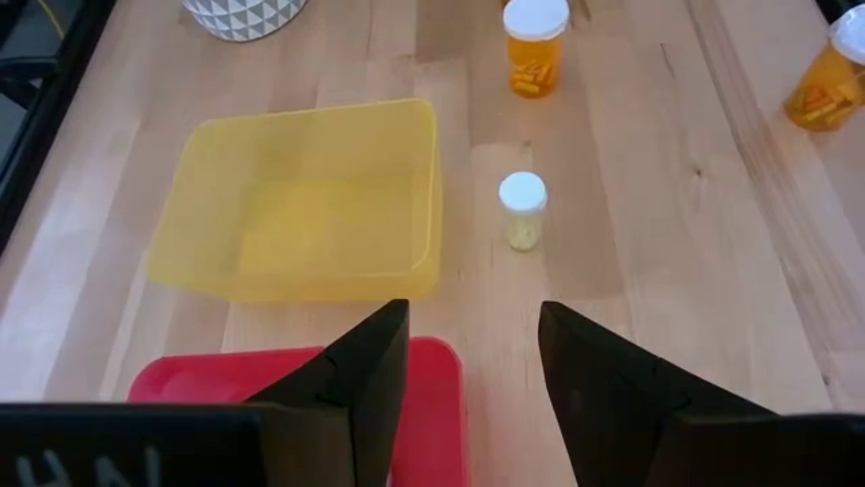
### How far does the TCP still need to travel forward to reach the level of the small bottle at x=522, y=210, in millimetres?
About 149 millimetres

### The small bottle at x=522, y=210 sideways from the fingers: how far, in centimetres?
3.9 centimetres right

